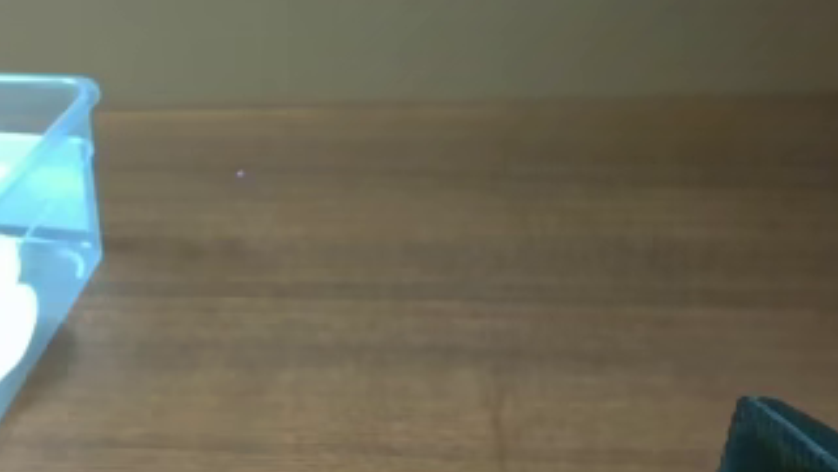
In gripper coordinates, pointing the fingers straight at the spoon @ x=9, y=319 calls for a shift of 13.7 centimetres left and 16.6 centimetres down.
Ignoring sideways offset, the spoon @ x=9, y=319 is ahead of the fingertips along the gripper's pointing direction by 23.5 centimetres.
